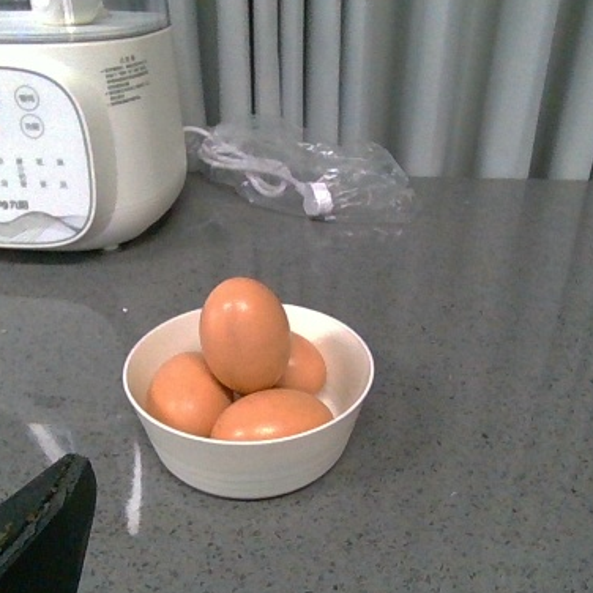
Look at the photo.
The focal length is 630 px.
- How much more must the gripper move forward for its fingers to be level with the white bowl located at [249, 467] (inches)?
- 5.0 inches
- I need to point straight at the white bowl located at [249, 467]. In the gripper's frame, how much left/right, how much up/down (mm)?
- left: 24 millimetres; down: 115 millimetres
